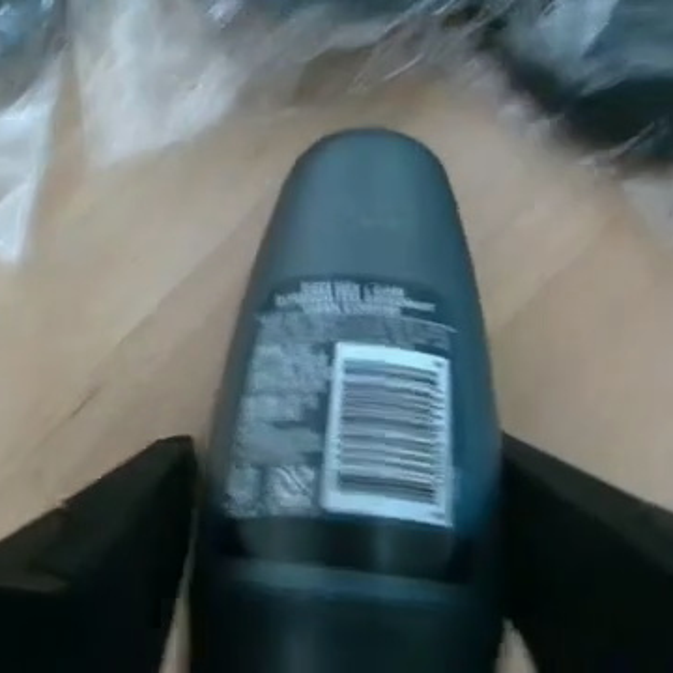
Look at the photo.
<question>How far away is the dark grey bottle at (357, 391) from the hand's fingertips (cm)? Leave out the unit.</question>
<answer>3.2</answer>
